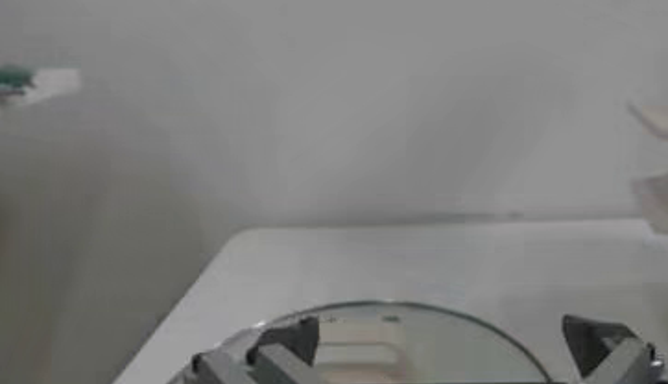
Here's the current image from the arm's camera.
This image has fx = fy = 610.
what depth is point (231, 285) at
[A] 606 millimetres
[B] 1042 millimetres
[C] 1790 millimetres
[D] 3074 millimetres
[A] 606 millimetres

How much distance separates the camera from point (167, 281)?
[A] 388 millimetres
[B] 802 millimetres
[B] 802 millimetres

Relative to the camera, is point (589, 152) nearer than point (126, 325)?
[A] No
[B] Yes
[B] Yes

